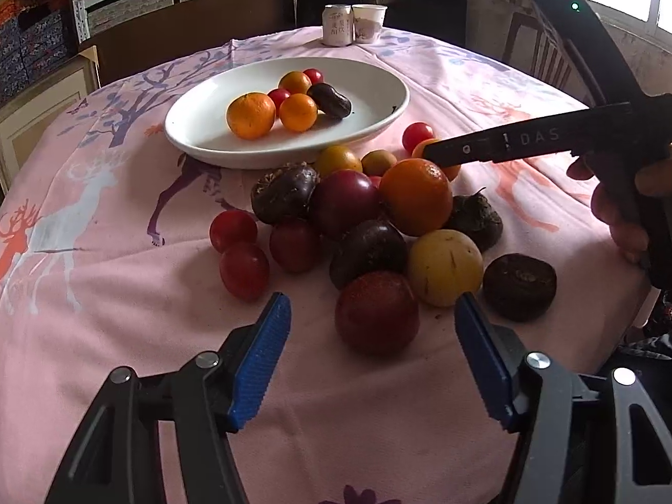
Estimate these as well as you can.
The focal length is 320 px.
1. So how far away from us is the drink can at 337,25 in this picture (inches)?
The drink can at 337,25 sits about 21.8in away.
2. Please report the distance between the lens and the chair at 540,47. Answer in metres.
Depth: 0.815m.
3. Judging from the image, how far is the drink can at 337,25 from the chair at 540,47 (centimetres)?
It comes to 70.0cm.
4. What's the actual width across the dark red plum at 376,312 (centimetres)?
About 3.7cm.
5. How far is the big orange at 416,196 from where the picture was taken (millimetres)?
Roughly 165mm from the viewpoint.
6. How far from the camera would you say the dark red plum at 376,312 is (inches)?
Maybe 5.0in.
